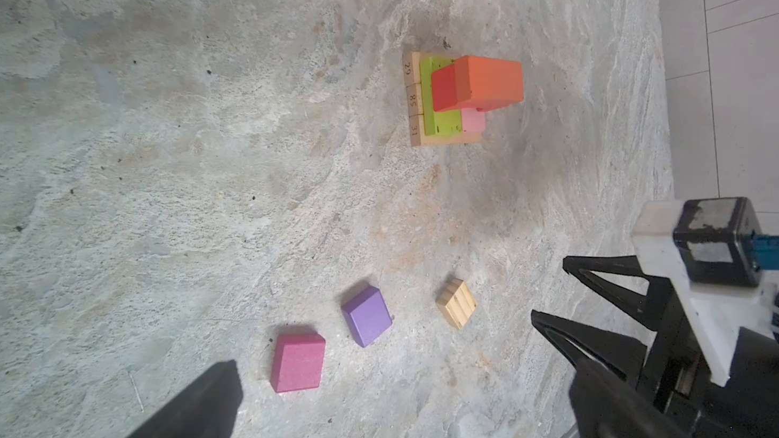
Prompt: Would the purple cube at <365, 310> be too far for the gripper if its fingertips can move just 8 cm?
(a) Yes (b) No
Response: (a)

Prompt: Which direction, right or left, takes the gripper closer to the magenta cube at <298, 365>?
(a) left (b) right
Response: (a)

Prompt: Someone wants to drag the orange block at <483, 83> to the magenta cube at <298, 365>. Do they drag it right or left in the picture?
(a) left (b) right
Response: (a)

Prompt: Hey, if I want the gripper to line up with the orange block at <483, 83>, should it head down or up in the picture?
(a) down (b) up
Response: (b)

